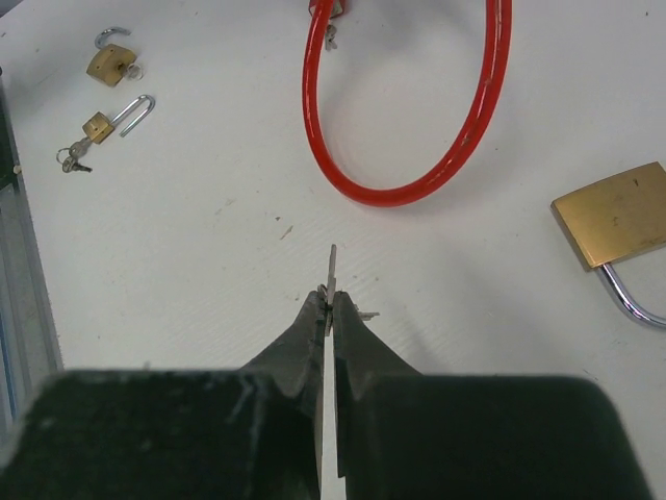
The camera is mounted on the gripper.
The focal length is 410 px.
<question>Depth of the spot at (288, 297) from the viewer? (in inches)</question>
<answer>12.3 in.</answer>
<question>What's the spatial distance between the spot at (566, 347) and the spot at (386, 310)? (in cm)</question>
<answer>11.4 cm.</answer>
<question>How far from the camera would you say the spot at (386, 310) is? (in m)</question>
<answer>0.286 m.</answer>
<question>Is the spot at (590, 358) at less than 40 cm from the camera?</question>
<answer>Yes.</answer>
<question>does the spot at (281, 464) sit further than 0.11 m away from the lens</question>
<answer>No.</answer>
